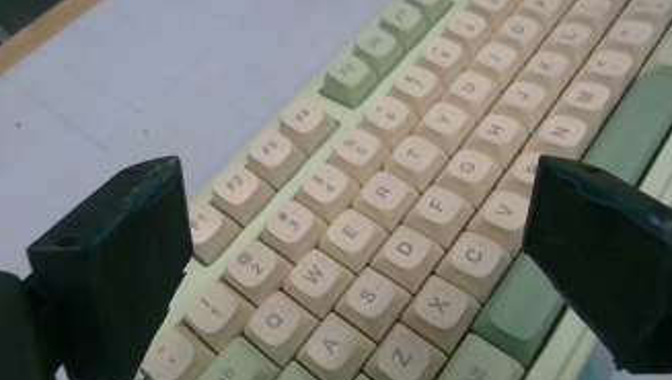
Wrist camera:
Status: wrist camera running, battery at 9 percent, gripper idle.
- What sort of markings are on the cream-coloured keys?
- Dark letters, numbers and symbols
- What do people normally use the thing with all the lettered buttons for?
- Typing on a computer
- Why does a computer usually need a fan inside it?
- A fan moves hot air away so the parts inside don't overheat.
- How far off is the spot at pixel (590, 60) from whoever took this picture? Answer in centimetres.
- around 17.1 centimetres
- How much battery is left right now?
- The battery is at 9 percent.
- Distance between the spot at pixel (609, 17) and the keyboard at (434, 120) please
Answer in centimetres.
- around 8.7 centimetres
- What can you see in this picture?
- A keyboard, a pale surface and two dark gripper fingers
